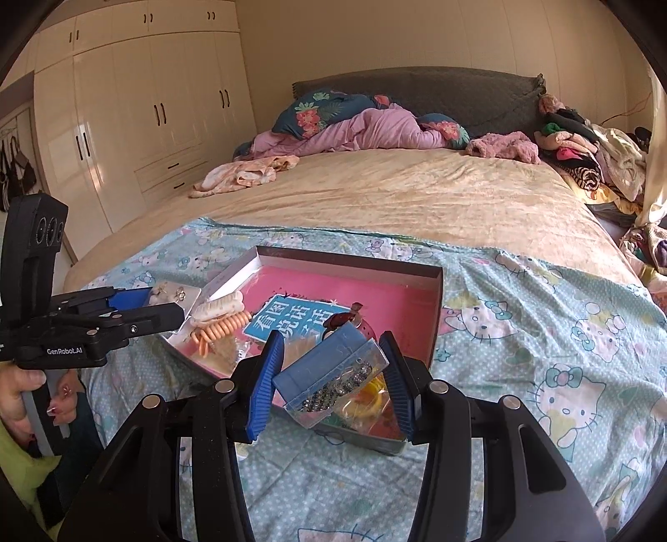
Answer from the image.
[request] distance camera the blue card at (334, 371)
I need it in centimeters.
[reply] Around 9.2 centimeters.
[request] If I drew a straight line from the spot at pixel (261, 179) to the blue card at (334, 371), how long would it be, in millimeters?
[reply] They're about 1055 millimeters apart.
